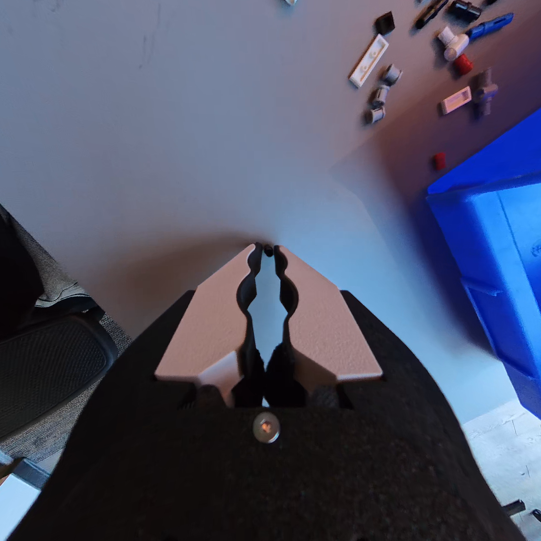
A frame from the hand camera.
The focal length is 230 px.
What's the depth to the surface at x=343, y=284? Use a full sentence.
Along the camera's viewing axis, the surface at x=343, y=284 is 16.9 cm out.
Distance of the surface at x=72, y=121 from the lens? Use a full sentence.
In camera coordinates, the surface at x=72, y=121 has a depth of 12.5 cm.
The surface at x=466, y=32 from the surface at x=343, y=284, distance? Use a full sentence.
The 3D distance between the surface at x=466, y=32 and the surface at x=343, y=284 comes to 15.9 cm.
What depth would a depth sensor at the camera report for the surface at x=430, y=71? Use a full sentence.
The surface at x=430, y=71 has a depth from the camera of 13.3 cm.
